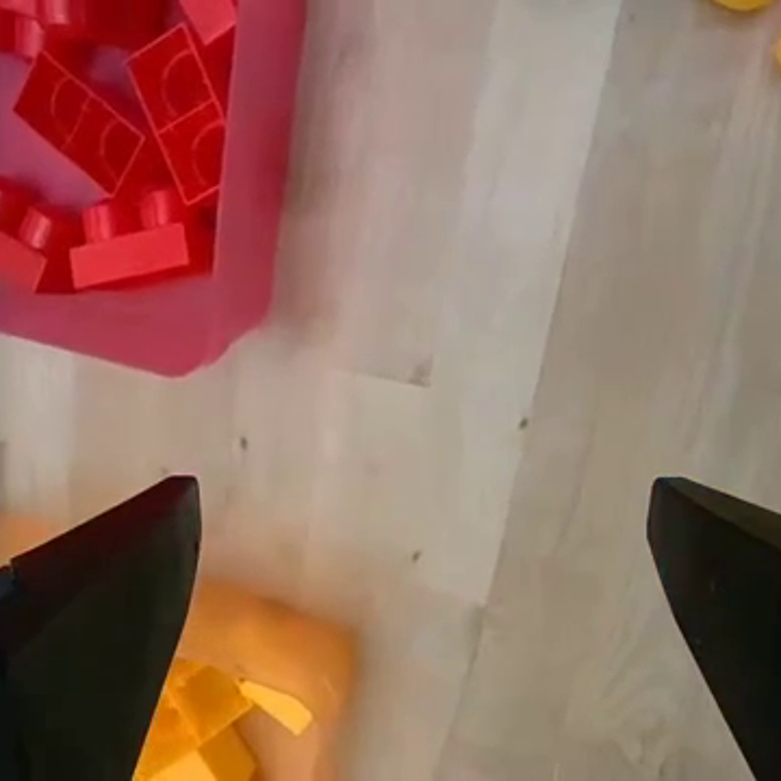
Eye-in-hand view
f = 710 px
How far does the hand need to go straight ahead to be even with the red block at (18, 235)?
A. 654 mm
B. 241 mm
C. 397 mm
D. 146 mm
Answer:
B.
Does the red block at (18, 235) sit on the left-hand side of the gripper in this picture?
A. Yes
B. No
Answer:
A.
